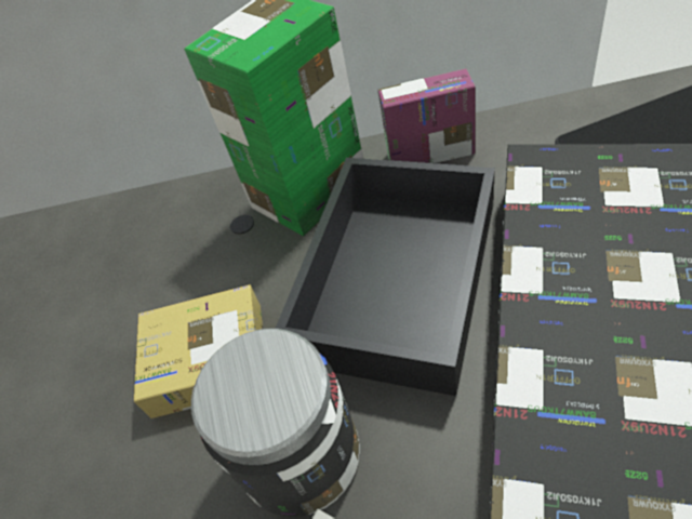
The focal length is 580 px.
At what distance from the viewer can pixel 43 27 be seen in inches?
30.08

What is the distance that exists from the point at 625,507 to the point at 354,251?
267 mm

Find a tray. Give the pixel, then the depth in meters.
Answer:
[395,271], 0.456 meters

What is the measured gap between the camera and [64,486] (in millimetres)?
395

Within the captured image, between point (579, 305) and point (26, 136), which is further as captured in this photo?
point (26, 136)

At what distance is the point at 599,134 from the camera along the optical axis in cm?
50.5

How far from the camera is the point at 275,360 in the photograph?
312 mm

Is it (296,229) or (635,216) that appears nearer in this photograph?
(635,216)

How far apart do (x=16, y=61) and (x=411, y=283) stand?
67.4 cm

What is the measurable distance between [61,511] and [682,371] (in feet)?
1.285

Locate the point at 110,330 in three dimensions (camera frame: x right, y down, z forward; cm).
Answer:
(-19.1, 5.8, 47.3)

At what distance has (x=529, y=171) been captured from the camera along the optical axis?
0.428 m

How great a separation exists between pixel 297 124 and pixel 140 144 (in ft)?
1.883

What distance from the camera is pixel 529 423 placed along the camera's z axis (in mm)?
312

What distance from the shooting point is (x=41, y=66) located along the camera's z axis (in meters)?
0.804

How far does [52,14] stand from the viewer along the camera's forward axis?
0.753 metres

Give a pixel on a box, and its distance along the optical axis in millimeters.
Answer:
(280,104), 411 millimeters

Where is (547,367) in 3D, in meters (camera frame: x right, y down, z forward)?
(0.115, 0.061, 0.330)

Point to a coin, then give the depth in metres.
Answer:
(242, 224), 0.520 metres

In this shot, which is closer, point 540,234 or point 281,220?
point 540,234

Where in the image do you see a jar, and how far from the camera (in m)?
[277, 422], 0.289 m
